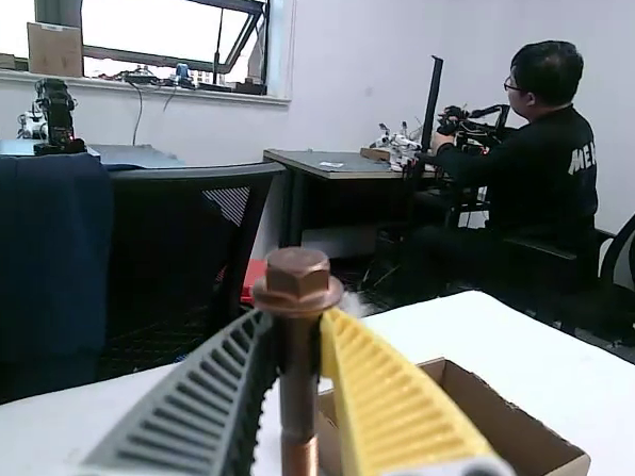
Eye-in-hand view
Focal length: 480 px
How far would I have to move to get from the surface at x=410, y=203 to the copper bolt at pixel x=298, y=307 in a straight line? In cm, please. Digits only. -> 173.8
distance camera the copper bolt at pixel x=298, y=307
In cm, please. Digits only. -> 10.9
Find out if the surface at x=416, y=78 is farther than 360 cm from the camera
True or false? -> False
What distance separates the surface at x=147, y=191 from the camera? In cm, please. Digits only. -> 42.1
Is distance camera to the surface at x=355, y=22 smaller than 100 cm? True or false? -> False
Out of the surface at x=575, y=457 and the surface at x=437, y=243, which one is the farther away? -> surface at x=437, y=243
